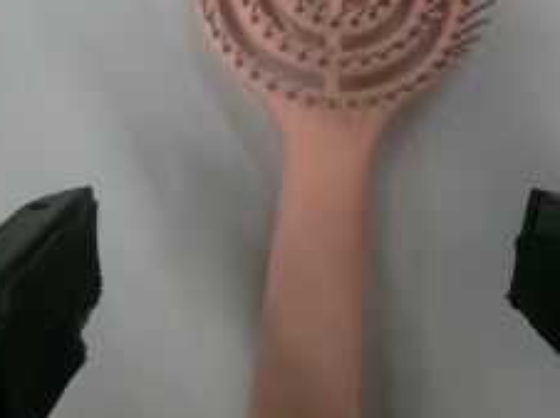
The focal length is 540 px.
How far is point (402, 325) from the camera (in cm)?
15.0
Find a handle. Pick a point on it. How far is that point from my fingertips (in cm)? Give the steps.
Where the fingertips would meet: pixel (294, 231), depth: about 11.2 cm
Handle: pixel (320, 302), depth: about 12.6 cm
Forward = object depth - fingertip depth = 12.6 - 11.2 = 1.4 cm
Right of the fingertips: about 0.7 cm
Down from the fingertips: about 1.8 cm
Total distance = sqrt(forward^2 + right^2 + down^2) = sqrt(1.4^2 + 0.7^2 + 1.8^2) = 2.4 cm
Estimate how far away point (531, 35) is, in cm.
14.4
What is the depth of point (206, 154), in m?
0.147
